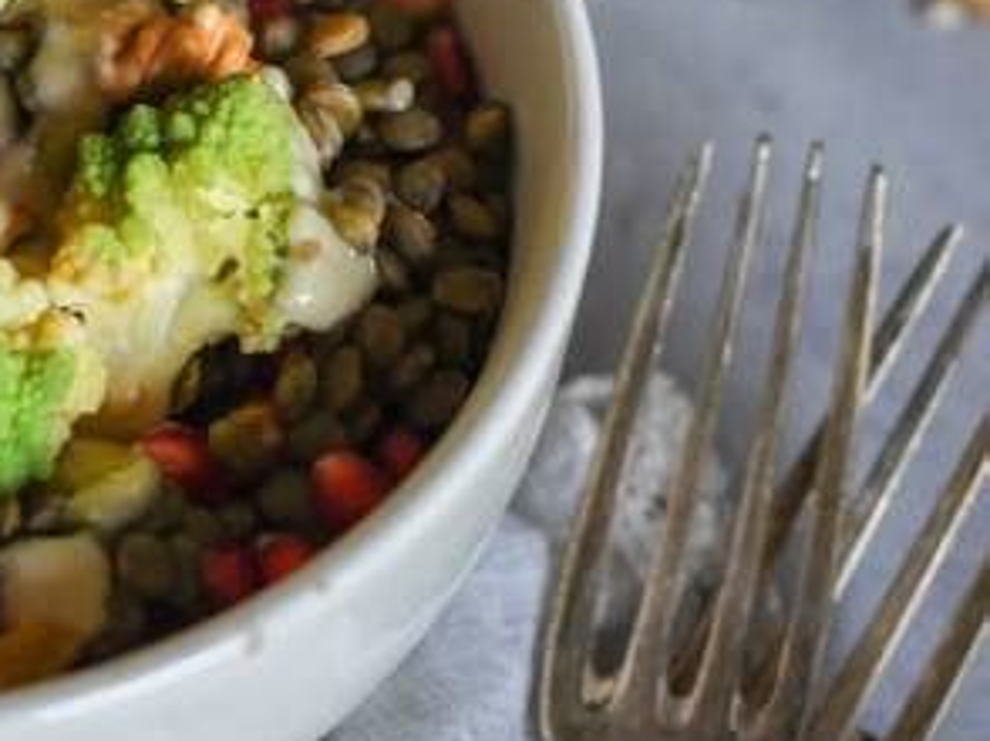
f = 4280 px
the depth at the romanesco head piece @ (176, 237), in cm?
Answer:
It's 52.1 centimetres away.
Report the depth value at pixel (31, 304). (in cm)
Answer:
It's roughly 51.3 centimetres from the lens.
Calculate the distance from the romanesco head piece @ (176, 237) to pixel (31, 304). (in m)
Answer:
It comes to 0.020 metres.
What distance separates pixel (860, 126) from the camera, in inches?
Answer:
25.5 inches.
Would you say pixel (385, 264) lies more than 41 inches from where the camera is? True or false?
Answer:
False.
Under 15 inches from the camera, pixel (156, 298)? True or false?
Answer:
False.
